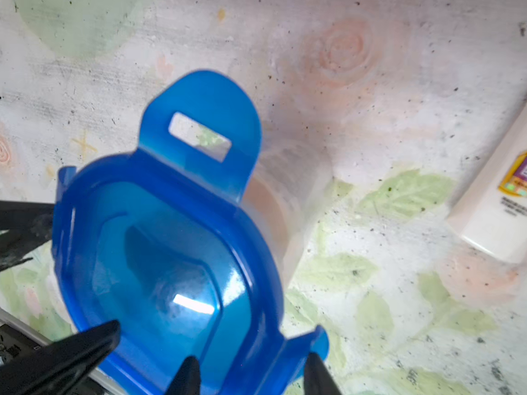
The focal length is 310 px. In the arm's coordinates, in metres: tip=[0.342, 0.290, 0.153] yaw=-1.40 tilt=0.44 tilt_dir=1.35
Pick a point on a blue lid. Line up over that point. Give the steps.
Blue lid: at (164, 261)
Spot straight below the gripper: (251, 366)
Error right in the image ~ -0.029 m
Error up in the image ~ 0.028 m
Image right, in the arm's axes = (cos(yaw), sin(yaw)) = (cos(-1.40), sin(-1.40)) = (0.170, -0.985)
Image up, in the arm's axes = (-sin(yaw), cos(yaw)) = (0.985, 0.170)
Move = error right * image right + error up * image up = -0.029 * (0.170, -0.985) + 0.028 * (0.985, 0.170) = (0.023, 0.033) m
Goal = tip + move = (0.342, 0.290) + (0.023, 0.033) = (0.365, 0.323) m
Length of the move = sqrt(0.023**2 + 0.033**2) = 0.040 m
Already lined up (within 0.02 m)? 0.040 >= 0.02, so no
